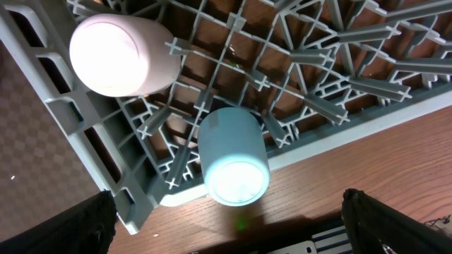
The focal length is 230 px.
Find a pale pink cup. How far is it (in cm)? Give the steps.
Location: (124, 64)
Edges: (125, 15), (125, 95)
Span in the image = 95 - 15 = 80 px
Physical span ≈ 5.5 cm
Depth = focal length · physical span / span in the image = 230 · 5.5 / 80 = 15.8 cm
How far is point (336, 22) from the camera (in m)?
0.24
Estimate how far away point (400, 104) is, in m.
0.26
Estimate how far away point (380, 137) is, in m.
0.30
